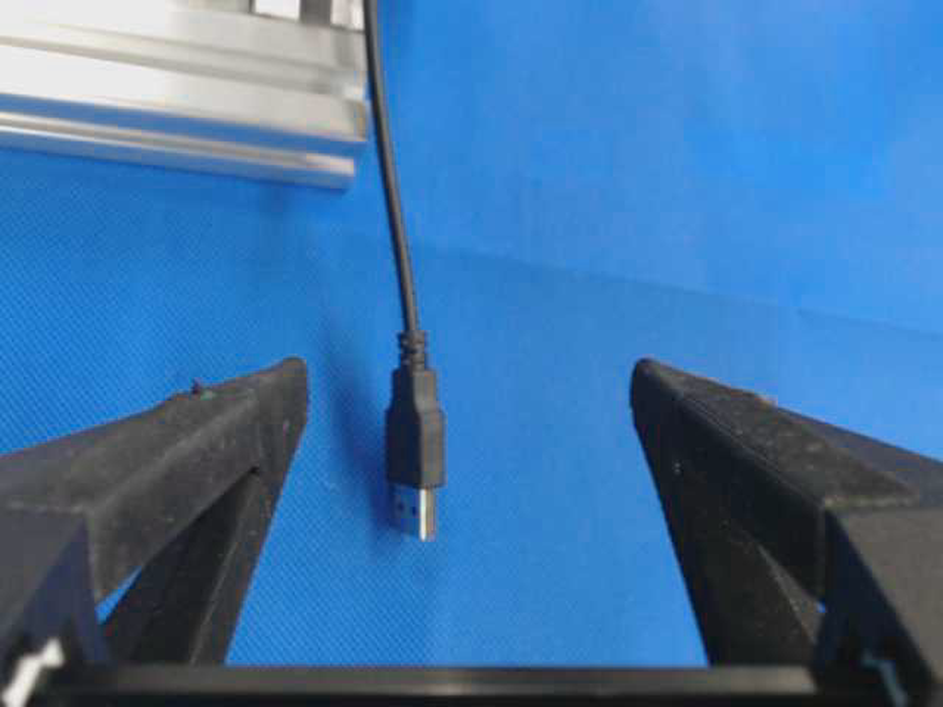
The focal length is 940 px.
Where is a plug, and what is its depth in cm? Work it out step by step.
Pixel: (414, 413)
Endpoints: (415, 333), (415, 535)
Size in pixels = 535 - 333 = 202 px
Actual size ≈ 4.6 cm
Depth = focal length · actual size / size in pixels = 940 · 4.6 / 202 = 21.4 cm
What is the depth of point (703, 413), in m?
0.12
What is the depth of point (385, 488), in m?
0.23
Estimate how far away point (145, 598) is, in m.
0.12
